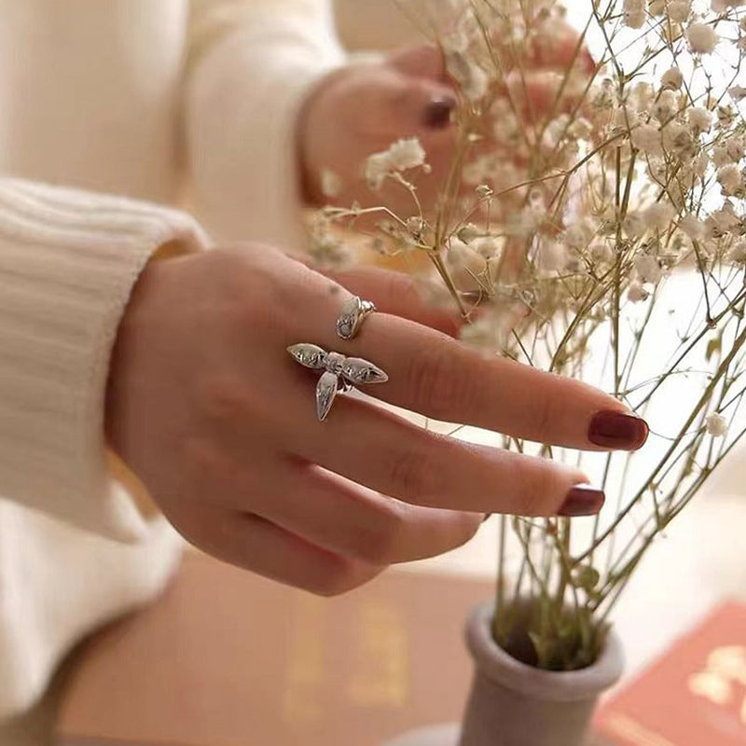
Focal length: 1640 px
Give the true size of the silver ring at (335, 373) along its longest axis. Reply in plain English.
The overall length of the silver ring at (335, 373) works out to 2.5cm.
